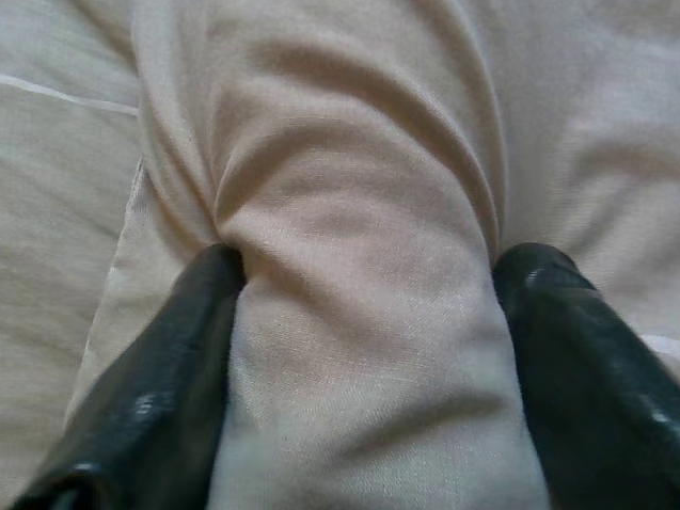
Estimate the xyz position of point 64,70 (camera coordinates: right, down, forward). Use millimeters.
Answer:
(-76, -51, 121)

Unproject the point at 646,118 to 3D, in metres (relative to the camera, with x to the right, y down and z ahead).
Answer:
(0.068, -0.030, 0.096)

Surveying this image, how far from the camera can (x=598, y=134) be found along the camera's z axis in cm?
9.4

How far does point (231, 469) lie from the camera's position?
2.52 inches

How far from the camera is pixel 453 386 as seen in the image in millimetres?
61

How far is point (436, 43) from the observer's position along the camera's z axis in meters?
0.073

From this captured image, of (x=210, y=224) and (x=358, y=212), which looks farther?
(x=210, y=224)

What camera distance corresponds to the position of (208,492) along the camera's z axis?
61mm

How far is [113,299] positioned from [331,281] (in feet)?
0.244

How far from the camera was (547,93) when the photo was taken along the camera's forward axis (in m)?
0.090

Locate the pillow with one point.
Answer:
(362, 318)

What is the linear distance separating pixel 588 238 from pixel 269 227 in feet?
0.236

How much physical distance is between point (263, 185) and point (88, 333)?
68 mm

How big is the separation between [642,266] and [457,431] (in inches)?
2.65

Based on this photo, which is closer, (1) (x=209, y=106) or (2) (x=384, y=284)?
(2) (x=384, y=284)

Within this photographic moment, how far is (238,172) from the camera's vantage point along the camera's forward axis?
0.253 ft

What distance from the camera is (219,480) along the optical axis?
63 millimetres
